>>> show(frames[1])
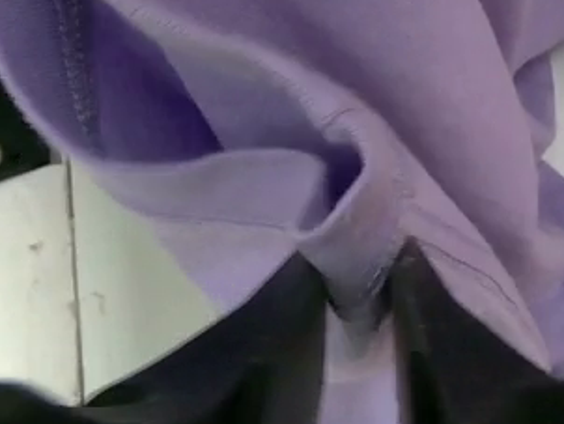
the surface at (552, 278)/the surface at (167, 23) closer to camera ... the surface at (167, 23)
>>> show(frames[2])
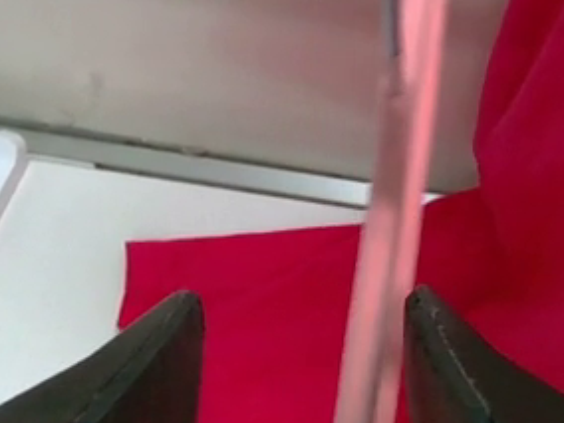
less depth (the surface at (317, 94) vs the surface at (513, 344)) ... the surface at (513, 344)
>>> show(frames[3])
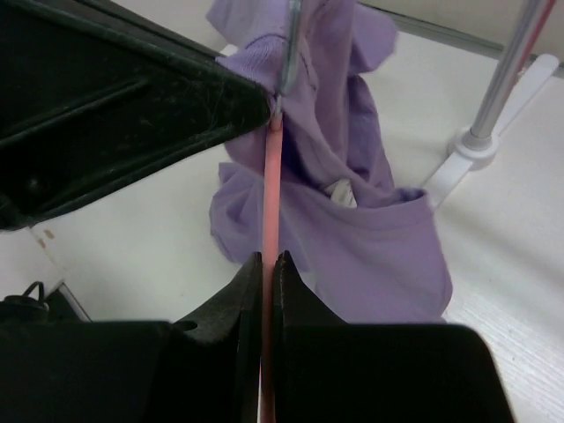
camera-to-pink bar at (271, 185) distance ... 13 cm
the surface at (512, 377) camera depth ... 35 cm
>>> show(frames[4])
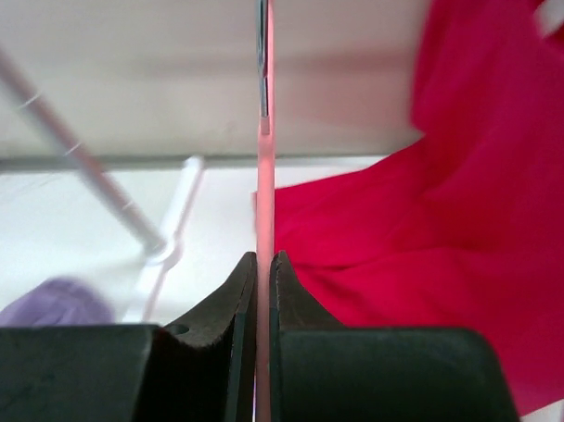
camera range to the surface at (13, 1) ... 52 cm
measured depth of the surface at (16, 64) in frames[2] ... 63 cm
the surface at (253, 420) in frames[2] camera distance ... 51 cm
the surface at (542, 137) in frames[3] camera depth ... 46 cm
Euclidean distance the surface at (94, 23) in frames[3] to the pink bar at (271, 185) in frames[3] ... 7 cm
